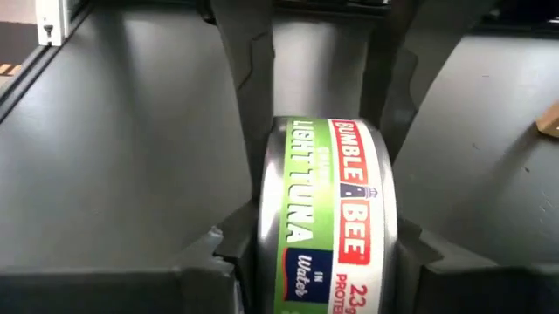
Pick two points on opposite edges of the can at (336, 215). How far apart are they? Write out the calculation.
Real size: about 3.6 cm
Edge pixels: (259, 215), (396, 215)
Size in the image = 396 - 259 = 137 px
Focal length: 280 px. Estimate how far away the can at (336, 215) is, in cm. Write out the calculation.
Depth = focal length * real size / size in the image = 280 * 3.6 / 137 = 7.4 cm
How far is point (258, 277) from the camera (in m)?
0.073
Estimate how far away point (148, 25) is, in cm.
34.7
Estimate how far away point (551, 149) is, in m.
0.264
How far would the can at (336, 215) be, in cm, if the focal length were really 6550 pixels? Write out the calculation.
Depth = focal length * real size / size in the image = 6550 * 3.6 / 137 = 172.1 cm
